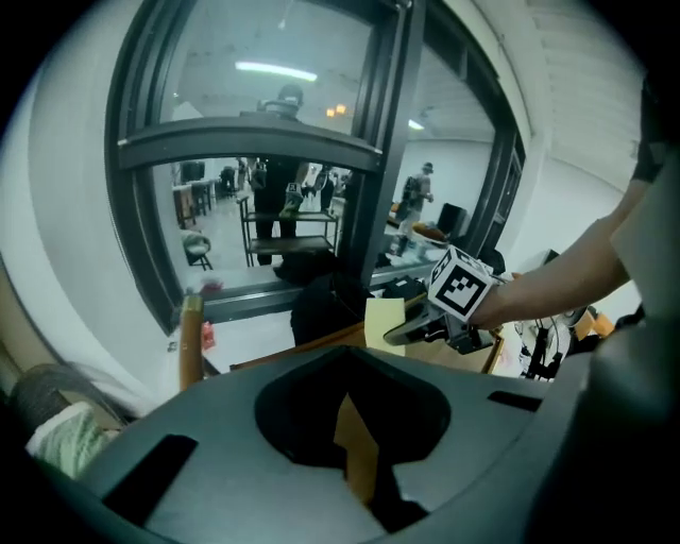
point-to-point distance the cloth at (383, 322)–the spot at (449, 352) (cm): 22.2
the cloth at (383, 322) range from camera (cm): 28.7
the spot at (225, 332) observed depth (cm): 53.6
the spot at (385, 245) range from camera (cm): 145.6
